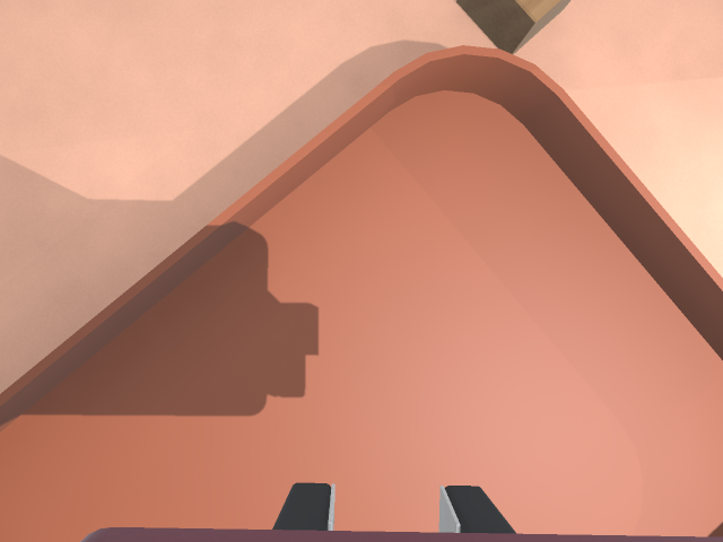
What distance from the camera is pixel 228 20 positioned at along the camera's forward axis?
226 millimetres

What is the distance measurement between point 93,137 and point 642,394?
24.8cm

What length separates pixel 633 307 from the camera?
0.227 m

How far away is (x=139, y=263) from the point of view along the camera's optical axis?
220 millimetres

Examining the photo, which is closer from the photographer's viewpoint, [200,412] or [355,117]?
[355,117]

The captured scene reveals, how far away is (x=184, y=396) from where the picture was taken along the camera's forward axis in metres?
0.216

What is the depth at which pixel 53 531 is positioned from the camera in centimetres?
21.1

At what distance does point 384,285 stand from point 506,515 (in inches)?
4.13

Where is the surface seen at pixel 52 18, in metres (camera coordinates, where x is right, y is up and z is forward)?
(-0.125, 0.103, 0.222)

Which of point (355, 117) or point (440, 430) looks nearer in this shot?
point (355, 117)

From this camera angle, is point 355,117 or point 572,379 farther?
point 572,379

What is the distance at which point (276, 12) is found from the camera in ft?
0.745

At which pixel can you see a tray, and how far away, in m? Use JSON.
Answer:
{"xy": [399, 339], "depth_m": 0.221}

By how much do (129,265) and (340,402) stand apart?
101mm

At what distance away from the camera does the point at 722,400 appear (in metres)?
0.227

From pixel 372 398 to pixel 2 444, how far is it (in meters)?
0.144

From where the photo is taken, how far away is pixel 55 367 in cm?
18.8

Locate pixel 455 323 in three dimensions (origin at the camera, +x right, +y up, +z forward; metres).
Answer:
(0.038, -0.021, 0.223)
